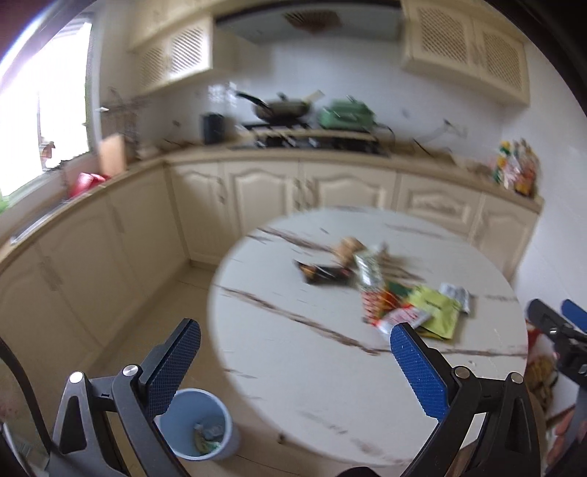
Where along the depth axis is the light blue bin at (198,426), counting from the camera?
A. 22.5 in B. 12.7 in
A.
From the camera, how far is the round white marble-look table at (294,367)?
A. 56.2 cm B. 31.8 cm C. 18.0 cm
C.
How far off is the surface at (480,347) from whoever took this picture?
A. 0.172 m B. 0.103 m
A.
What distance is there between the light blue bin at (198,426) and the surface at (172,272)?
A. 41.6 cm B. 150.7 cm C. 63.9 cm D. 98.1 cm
D.
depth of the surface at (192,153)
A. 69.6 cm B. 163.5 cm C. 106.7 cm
C.
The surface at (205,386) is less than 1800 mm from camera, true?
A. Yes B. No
A.
